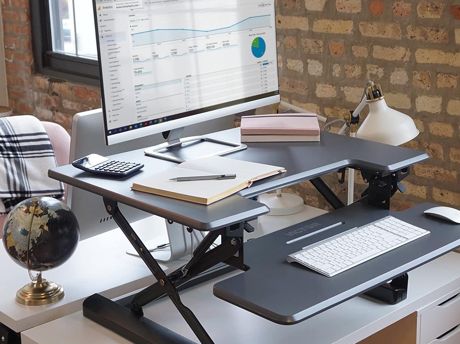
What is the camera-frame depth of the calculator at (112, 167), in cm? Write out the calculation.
Edge pixels: (75, 160), (136, 173)
True size parallel to the image plane ≈ 14.6 cm
Apparent size = √((136 - 75)² + (173 - 160)²) = 62 px
Focal length ≈ 680 px
Depth = focal length × true size / apparent size = 680 × 14.6 / 62 = 160.1 cm
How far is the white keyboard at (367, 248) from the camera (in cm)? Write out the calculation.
Edge pixels: (287, 260), (429, 232)
True size parallel to the image plane ≈ 31.8 cm
Apparent size = √((429 - 287)² + (260 - 232)²) = 145 px
Depth = focal length × true size / apparent size = 680 × 31.8 / 145 = 149.1 cm
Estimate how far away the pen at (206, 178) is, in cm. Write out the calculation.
Edge pixels: (169, 179), (236, 176)
True size parallel to the image plane ≈ 14.9 cm
Apparent size = √((236 - 169)² + (179 - 176)²) = 67 px
Depth = focal length × true size / apparent size = 680 × 14.9 / 67 = 151.2 cm
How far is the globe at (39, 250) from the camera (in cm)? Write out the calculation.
Edge pixels: (40, 196), (40, 305)
True size parallel to the image plane ≈ 26.1 cm
Apparent size = 305 - 196 = 109 px
Depth = focal length × true size / apparent size = 680 × 26.1 / 109 = 162.8 cm
